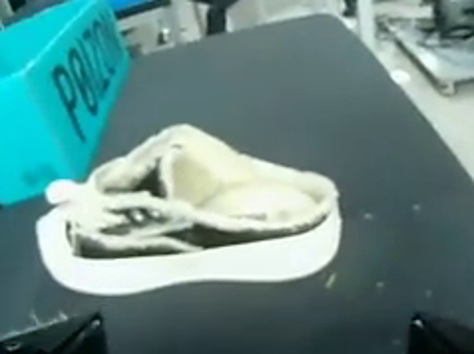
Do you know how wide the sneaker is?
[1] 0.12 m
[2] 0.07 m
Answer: [1] 0.12 m
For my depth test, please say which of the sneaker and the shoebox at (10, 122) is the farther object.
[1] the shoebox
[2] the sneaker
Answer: [1] the shoebox
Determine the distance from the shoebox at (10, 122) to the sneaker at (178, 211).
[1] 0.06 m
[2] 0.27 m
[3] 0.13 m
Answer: [2] 0.27 m
